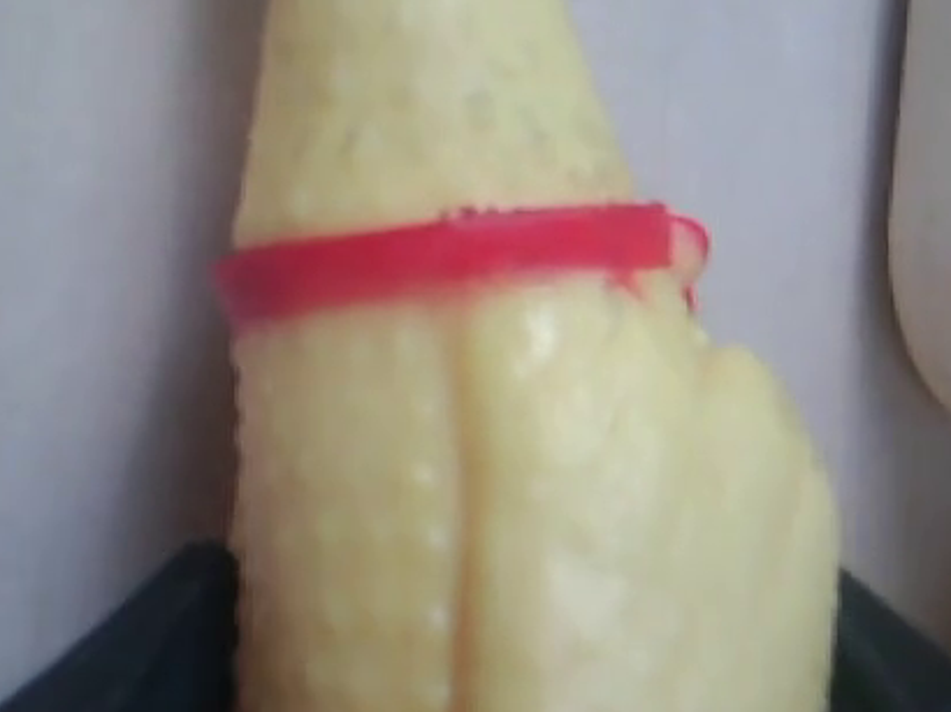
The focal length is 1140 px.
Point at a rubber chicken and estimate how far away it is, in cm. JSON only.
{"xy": [536, 539], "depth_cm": 8.7}
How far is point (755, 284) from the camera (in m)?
0.193
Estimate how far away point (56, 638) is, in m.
0.128
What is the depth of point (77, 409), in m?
0.127
